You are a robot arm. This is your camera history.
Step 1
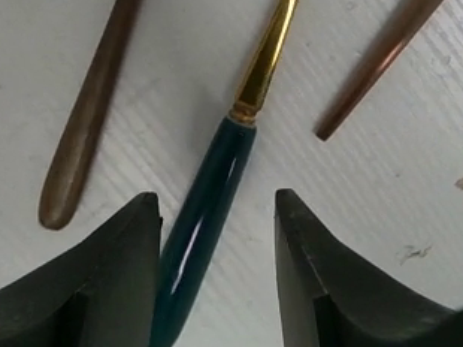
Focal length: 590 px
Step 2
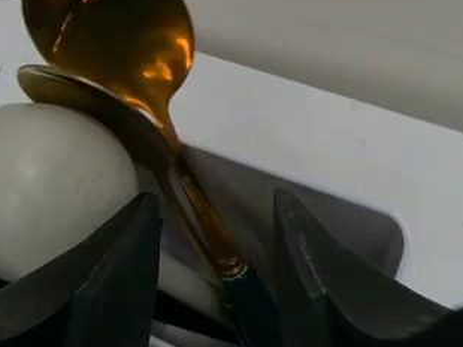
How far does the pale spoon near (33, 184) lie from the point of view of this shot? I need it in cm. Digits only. 13.1
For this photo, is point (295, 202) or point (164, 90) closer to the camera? point (295, 202)
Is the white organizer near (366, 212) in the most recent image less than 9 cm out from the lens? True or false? False
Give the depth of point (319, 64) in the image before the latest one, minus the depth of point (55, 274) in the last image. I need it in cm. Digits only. 7.2
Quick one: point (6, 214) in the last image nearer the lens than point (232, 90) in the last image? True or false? True
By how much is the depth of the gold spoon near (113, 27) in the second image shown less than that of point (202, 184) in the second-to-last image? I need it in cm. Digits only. 3.2
